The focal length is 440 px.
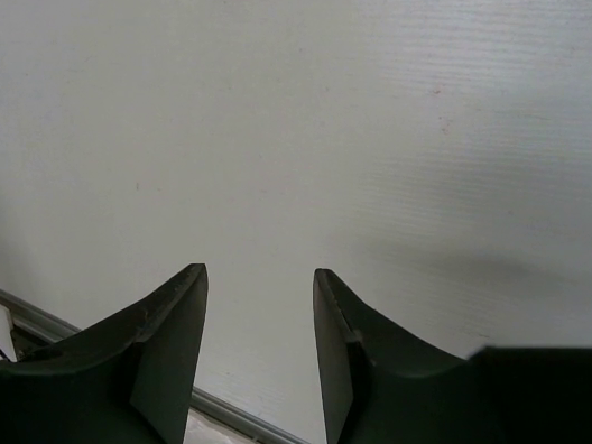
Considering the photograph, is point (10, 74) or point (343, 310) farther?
point (10, 74)

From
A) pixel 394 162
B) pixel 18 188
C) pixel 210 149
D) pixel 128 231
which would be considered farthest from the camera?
pixel 18 188

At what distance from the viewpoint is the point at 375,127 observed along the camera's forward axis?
270 mm

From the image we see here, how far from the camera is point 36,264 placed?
53.5cm

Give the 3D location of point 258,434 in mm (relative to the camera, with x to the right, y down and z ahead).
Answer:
(-36, 205, 417)

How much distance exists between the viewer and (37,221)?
0.503m

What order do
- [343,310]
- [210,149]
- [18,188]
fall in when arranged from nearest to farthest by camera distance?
1. [343,310]
2. [210,149]
3. [18,188]

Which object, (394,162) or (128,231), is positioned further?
(128,231)

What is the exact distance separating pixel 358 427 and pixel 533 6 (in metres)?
0.221

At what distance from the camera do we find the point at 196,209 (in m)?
0.366

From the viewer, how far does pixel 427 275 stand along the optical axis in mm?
281

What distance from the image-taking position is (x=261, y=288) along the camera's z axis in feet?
1.166

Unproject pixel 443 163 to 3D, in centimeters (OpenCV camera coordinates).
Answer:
(8.5, -3.4, 25.6)

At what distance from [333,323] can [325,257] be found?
20.9 centimetres

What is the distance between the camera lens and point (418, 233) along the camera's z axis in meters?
0.276

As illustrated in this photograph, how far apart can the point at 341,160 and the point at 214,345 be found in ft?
0.735

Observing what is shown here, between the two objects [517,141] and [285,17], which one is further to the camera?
[285,17]

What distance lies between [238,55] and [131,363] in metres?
0.266

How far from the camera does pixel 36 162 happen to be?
46.7 centimetres

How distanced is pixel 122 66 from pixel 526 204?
12.50 inches

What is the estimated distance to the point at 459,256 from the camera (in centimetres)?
26.8

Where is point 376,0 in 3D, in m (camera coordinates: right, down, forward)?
(0.045, -0.124, 0.249)

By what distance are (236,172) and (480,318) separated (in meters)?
0.196
